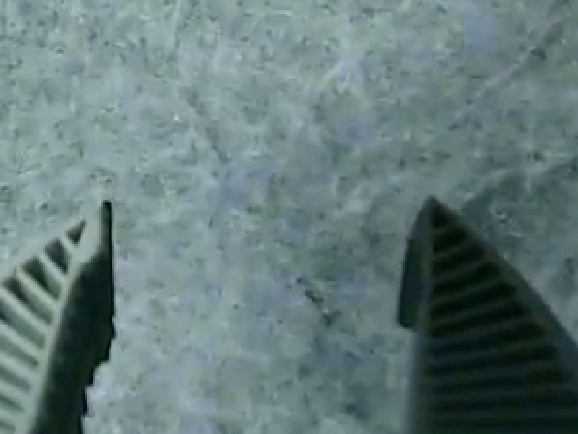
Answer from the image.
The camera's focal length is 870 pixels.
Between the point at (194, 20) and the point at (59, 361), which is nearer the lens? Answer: The point at (59, 361).
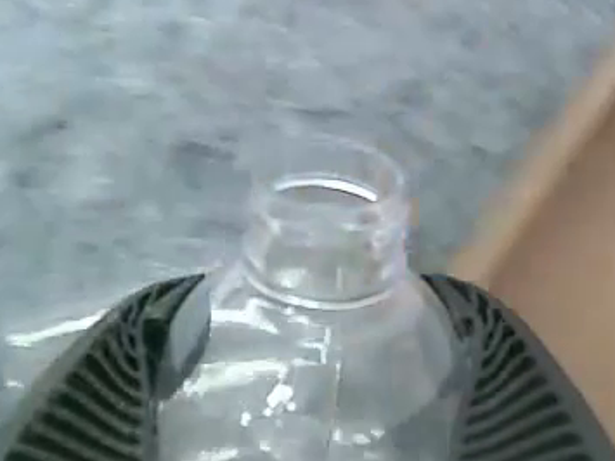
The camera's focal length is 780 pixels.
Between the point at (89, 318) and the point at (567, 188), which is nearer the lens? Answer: The point at (89, 318).
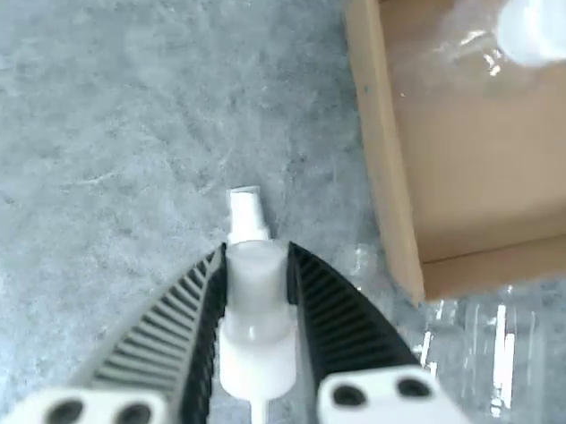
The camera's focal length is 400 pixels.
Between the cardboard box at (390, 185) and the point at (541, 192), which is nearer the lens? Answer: The cardboard box at (390, 185).
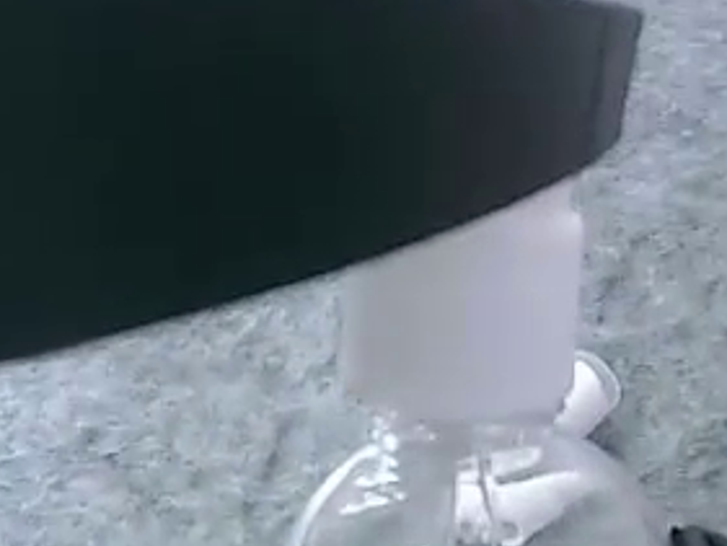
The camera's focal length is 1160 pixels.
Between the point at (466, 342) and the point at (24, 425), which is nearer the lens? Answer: The point at (466, 342).
